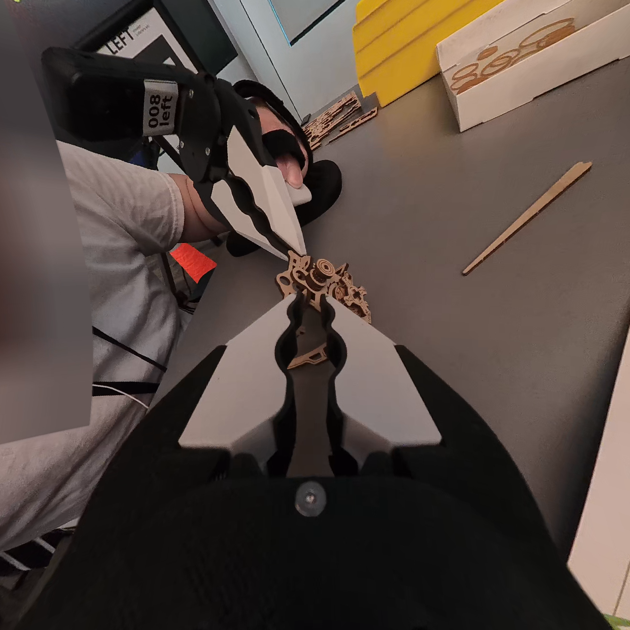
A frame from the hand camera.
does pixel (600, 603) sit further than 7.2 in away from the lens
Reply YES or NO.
NO
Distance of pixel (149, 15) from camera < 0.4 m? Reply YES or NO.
NO
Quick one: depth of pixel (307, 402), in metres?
Around 0.181 m
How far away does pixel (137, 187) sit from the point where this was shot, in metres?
Around 0.368 m
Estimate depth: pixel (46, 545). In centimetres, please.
Around 42.8 cm
